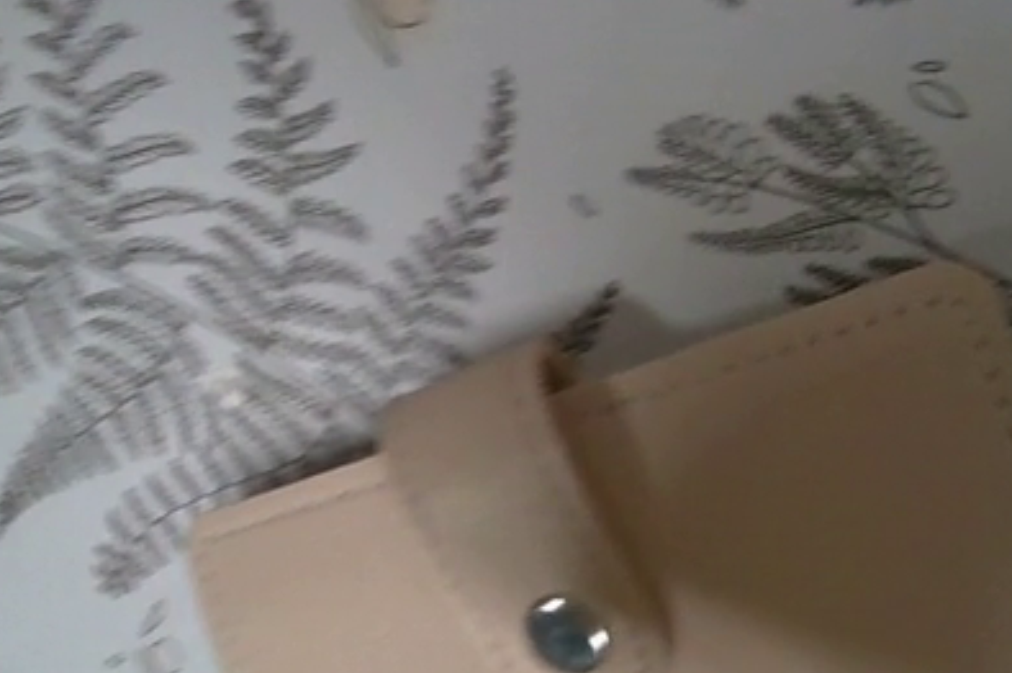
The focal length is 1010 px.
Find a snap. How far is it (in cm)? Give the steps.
Pixel: (568, 633)
Edge pixels: (534, 603), (598, 666)
Span in pixels = √((598 - 534)² + (666 - 603)²) = 90 px
Actual span ≈ 1.0 cm
Distance = focal length × actual span / span in pixels = 1010 × 1.0 / 90 = 11.2 cm
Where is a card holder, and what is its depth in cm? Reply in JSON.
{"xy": [843, 535], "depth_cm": 10.7}
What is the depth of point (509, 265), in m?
0.12
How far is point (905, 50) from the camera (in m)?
0.10
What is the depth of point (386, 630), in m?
0.13
